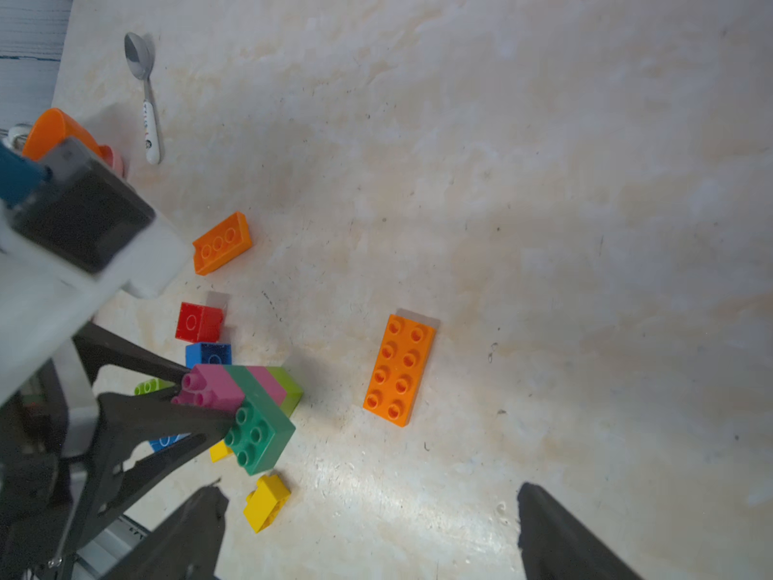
Which way would a fan aimed from the studs-up orange long brick seen at [395, 377] at the green long brick seen at [260, 433] push the air, right or left as seen by the camera? -> Left.
If this image were projected onto a thin screen and watched from behind the screen, would the green long brick seen at [260, 433] appear to the left or right of the studs-up orange long brick seen at [395, 377]? -> Right.
